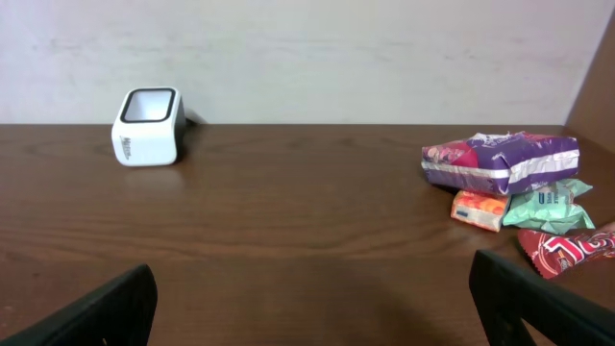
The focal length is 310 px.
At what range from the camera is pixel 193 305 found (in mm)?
275

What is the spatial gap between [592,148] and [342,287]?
565 millimetres

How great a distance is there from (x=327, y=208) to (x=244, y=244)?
0.115 m

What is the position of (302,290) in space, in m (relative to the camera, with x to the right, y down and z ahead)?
(-0.002, 0.111, 0.290)

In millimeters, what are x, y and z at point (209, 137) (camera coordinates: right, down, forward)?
(-173, -61, 568)

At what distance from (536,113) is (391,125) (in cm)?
29.6

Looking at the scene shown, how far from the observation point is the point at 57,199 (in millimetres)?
404

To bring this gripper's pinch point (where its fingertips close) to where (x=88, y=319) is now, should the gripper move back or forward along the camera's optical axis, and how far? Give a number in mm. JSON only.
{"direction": "back", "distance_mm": 27}

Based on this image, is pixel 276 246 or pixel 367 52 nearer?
pixel 276 246

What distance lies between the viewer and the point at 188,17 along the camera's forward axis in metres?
0.518

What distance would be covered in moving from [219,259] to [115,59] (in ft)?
1.482

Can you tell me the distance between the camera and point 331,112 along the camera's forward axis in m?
0.604

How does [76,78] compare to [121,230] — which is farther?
[76,78]

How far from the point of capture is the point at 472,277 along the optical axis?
0.095 meters

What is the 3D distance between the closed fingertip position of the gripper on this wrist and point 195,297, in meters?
0.226

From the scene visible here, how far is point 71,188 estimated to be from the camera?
425mm

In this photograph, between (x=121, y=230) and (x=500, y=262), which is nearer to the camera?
(x=500, y=262)

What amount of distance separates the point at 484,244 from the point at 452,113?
1.162 ft

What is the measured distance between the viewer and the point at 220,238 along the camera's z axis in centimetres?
34.6

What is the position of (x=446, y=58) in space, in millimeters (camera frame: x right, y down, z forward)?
(257, -206, 562)

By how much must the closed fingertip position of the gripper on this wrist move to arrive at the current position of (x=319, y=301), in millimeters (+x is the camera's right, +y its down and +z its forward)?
(14, 82, 185)

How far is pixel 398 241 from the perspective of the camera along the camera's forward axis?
34.6cm

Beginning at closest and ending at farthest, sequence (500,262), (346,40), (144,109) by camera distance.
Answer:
(500,262) → (144,109) → (346,40)

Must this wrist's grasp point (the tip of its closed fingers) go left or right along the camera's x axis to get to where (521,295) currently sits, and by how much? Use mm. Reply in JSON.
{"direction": "right", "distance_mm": 51}

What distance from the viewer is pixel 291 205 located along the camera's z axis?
399mm

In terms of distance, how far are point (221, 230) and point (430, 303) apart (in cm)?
22.9

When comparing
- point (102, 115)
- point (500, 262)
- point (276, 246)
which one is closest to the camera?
point (500, 262)
